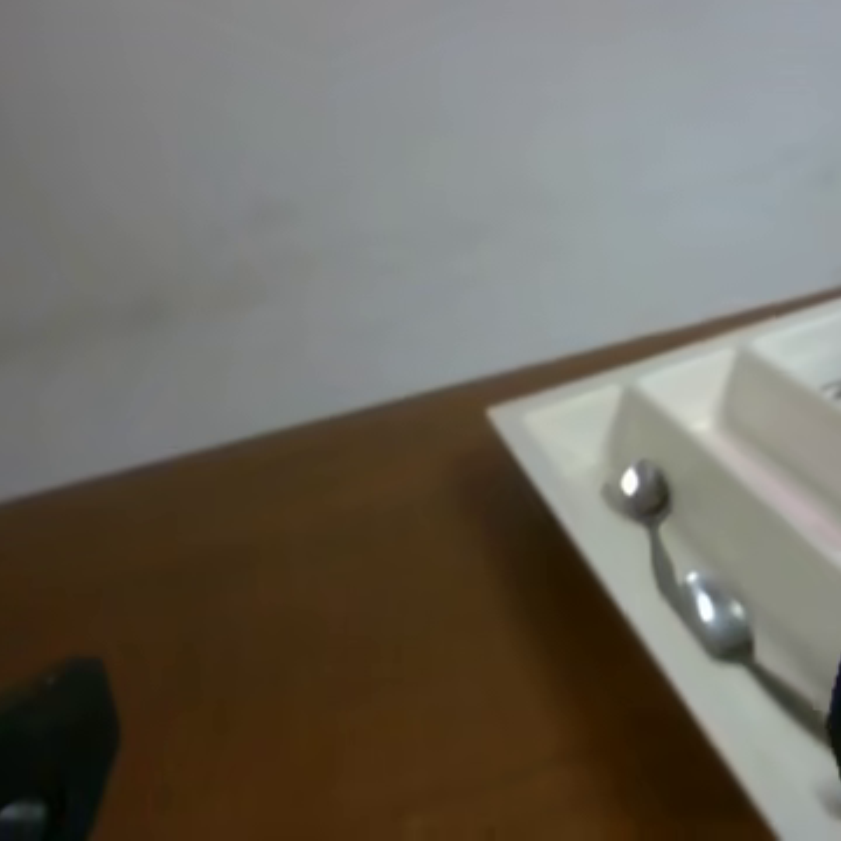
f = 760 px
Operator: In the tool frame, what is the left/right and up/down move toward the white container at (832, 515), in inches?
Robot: Shift 7.7 in to the right and 6.2 in down.
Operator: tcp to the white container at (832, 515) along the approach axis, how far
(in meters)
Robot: 0.280 m ahead.
